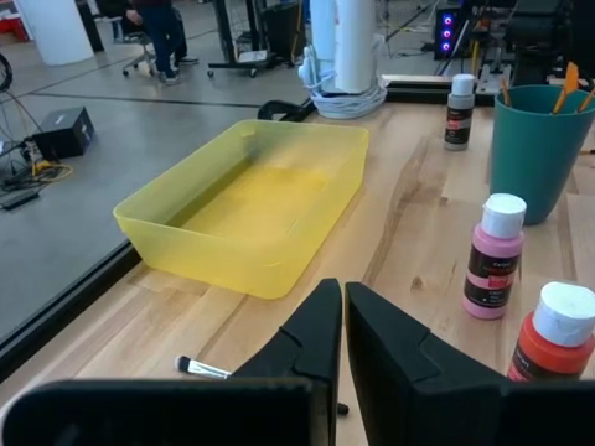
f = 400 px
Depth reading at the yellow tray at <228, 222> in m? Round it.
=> 0.47 m
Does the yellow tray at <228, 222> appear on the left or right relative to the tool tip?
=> Left
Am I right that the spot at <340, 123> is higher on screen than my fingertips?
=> Yes
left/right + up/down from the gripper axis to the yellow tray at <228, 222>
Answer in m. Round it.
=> Left 0.10 m, down 0.10 m
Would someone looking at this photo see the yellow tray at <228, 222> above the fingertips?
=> Yes
